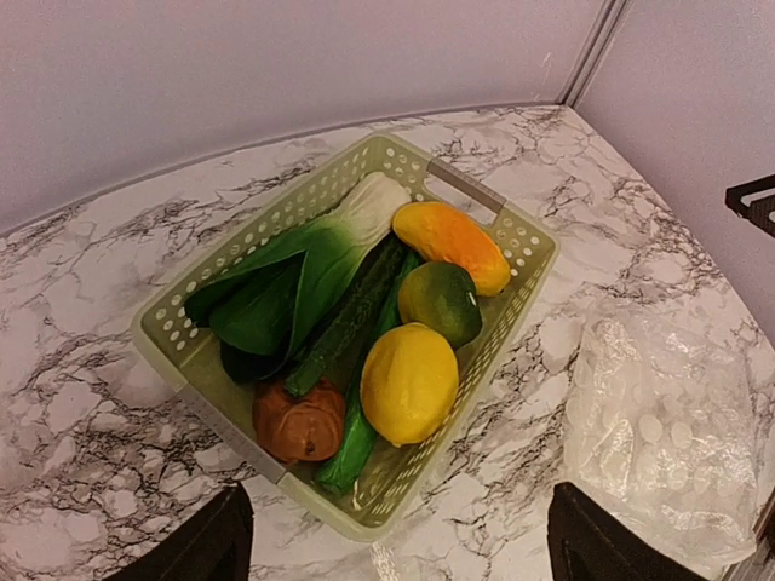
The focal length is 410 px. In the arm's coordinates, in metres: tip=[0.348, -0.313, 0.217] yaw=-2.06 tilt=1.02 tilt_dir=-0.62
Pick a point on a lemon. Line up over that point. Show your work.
Lemon: at (409, 368)
Going straight down, the gripper lands at: (353, 522)
Gap right in the picture ~ 0.035 m
Gap up in the picture ~ 0.097 m
Picture right, in the arm's axes = (cos(yaw), sin(yaw)) = (cos(-2.06), sin(-2.06)) = (-0.470, -0.883)
Picture up, in the arm's axes = (-sin(yaw), cos(yaw)) = (0.883, -0.470)
Move = gap right * picture right + gap up * picture up = 0.035 * (-0.470, -0.883) + 0.097 * (0.883, -0.470) = (0.069, -0.076) m
New position = tip + move = (0.348, -0.313) + (0.069, -0.076) = (0.417, -0.389) m
Distance to move = sqrt(0.069**2 + (-0.076)**2) = 0.103 m
Lined up before the move (within 0.02 m)? 0.103 >= 0.02, so no
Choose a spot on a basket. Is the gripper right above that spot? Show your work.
Basket: at (182, 351)
Going straight down, the gripper lands at: (353, 522)
Gap right in the picture ~ -0.136 m
Gap up in the picture ~ 0.121 m
Picture right, in the arm's axes = (cos(yaw), sin(yaw)) = (cos(-2.06), sin(-2.06)) = (-0.470, -0.883)
Picture up, in the arm's axes = (-sin(yaw), cos(yaw)) = (0.883, -0.470)
Move = gap right * picture right + gap up * picture up = -0.136 * (-0.470, -0.883) + 0.121 * (0.883, -0.470) = (0.171, 0.063) m
New position = tip + move = (0.348, -0.313) + (0.171, 0.063) = (0.519, -0.250) m
Distance to move = sqrt(0.171**2 + 0.063**2) = 0.182 m
Lined up (within 0.02 m)? 0.182 >= 0.02, so no
